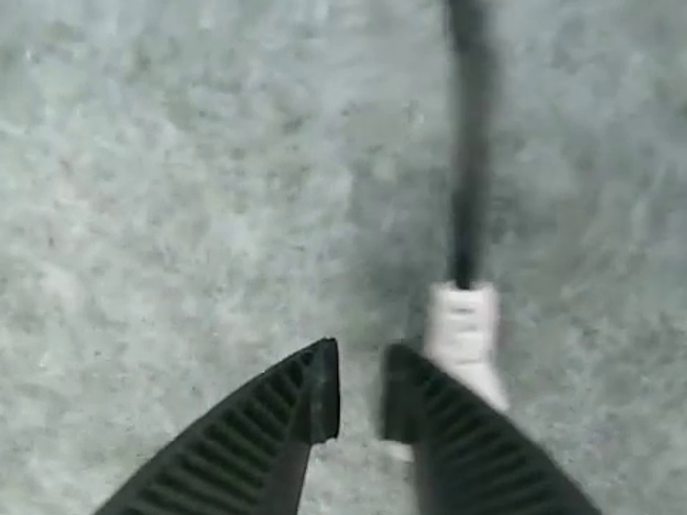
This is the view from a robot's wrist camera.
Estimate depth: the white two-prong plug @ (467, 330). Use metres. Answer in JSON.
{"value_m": 0.128}

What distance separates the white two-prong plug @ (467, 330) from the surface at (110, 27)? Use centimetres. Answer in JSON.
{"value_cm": 8.5}

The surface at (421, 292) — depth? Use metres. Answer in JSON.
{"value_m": 0.127}

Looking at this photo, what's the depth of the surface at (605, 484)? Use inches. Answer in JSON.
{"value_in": 5.6}

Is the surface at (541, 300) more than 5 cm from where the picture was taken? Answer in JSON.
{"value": true}

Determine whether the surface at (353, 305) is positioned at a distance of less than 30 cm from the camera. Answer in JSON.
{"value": true}

